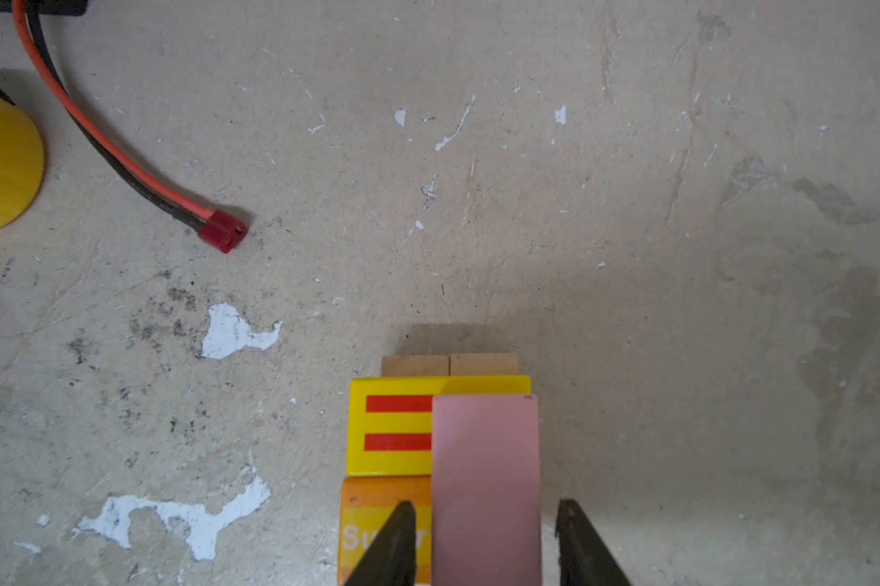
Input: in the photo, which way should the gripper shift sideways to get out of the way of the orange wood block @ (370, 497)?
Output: right
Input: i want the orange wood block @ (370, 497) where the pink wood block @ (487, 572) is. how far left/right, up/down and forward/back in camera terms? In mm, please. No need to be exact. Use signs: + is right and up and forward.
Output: (35, -11, -16)
